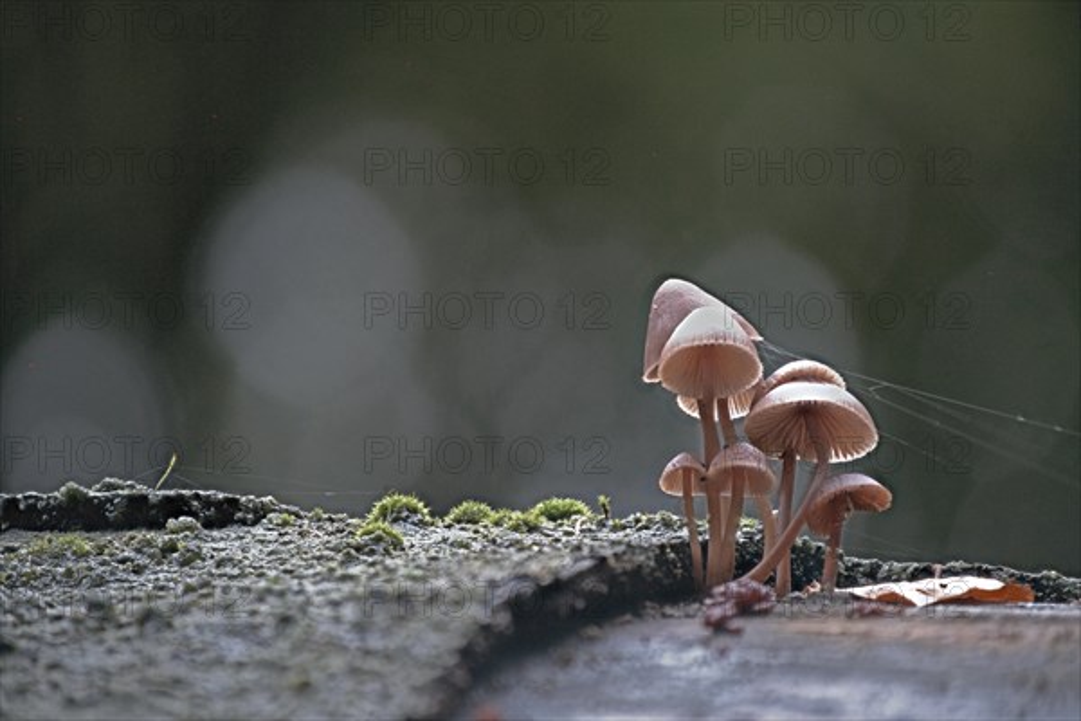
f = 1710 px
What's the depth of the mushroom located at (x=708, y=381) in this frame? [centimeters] 39.2
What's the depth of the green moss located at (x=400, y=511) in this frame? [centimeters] 46.3
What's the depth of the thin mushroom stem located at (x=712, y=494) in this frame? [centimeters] 38.7
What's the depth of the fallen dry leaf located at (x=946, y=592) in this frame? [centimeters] 39.2
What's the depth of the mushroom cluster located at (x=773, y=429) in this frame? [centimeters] 39.9
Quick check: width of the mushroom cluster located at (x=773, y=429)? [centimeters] 4.8
